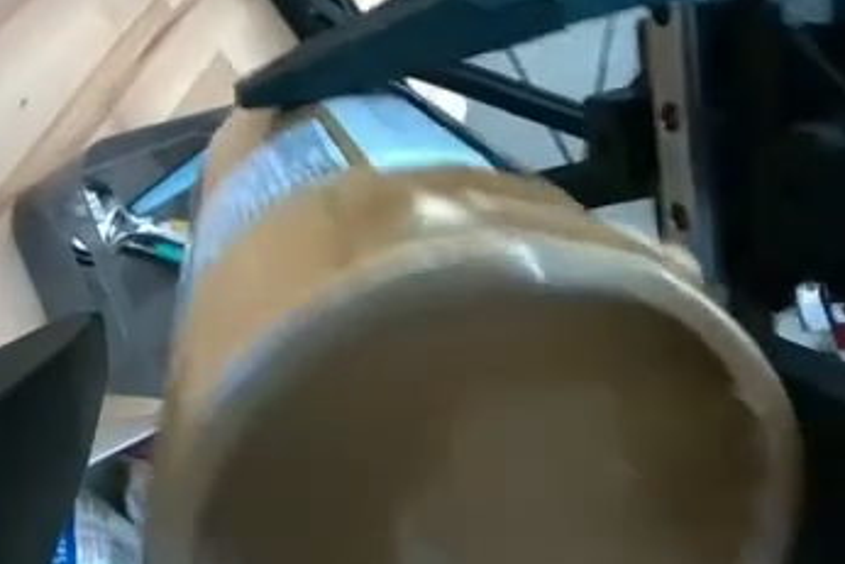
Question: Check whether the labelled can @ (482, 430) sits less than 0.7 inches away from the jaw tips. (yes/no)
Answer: no

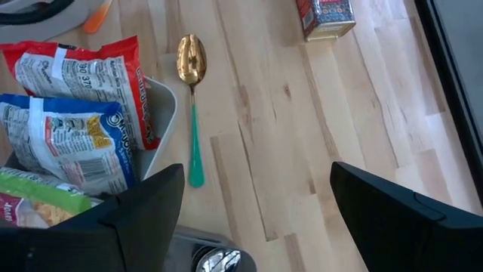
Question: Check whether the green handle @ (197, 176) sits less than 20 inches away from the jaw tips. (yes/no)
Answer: yes

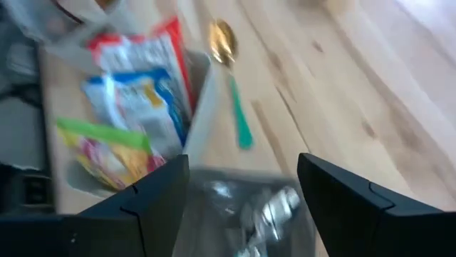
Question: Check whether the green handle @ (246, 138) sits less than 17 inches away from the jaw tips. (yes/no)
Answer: yes

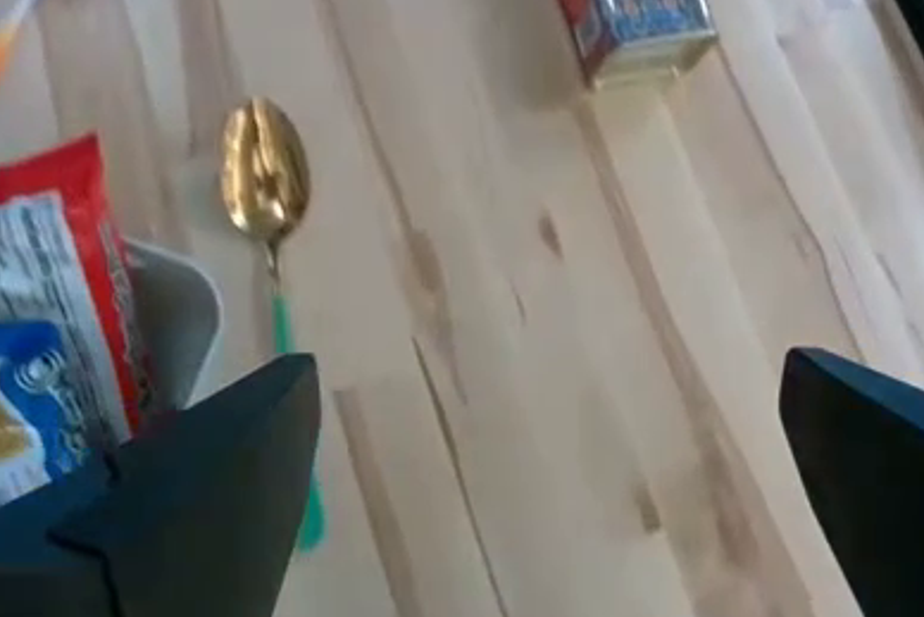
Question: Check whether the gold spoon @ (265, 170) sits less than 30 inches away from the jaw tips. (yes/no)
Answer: yes

